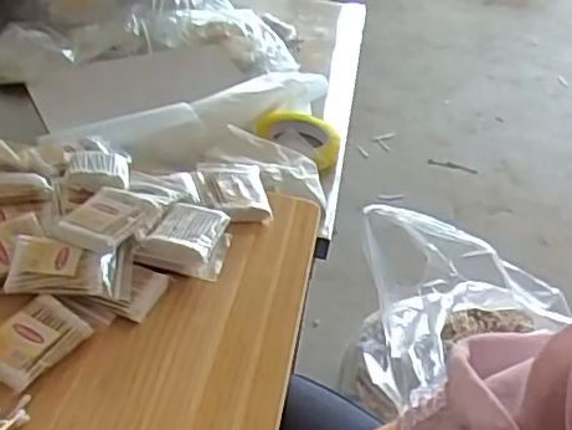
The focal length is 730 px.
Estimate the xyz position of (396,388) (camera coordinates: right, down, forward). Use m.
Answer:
(0.131, 0.205, 0.859)

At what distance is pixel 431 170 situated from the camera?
1739 millimetres

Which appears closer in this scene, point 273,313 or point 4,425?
point 4,425

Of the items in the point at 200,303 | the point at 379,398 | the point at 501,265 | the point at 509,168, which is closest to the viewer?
the point at 200,303

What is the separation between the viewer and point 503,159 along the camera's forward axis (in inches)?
69.87

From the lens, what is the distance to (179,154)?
2.912 feet

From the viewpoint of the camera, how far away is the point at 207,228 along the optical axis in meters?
0.641

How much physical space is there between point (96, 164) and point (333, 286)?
746 mm

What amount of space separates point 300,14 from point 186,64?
0.294 metres

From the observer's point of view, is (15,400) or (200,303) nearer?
(15,400)

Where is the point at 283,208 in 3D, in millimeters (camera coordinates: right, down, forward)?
(-2, -7, 729)

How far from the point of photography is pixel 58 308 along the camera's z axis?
56.2cm

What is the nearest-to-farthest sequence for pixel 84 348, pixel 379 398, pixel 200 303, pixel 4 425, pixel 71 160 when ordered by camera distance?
pixel 4 425 → pixel 84 348 → pixel 200 303 → pixel 71 160 → pixel 379 398

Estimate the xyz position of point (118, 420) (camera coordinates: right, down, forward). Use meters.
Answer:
(-0.117, 0.144, 0.511)

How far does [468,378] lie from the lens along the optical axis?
0.310m

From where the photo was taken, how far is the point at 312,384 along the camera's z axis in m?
0.589

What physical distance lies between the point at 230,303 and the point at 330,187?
294 millimetres

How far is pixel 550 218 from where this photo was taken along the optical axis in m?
1.610

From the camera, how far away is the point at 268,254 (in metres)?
0.677

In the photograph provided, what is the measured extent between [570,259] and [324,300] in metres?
0.559

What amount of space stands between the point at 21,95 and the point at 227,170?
0.367 m

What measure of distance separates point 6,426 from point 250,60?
0.716 metres

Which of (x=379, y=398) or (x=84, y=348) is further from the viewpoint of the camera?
(x=379, y=398)
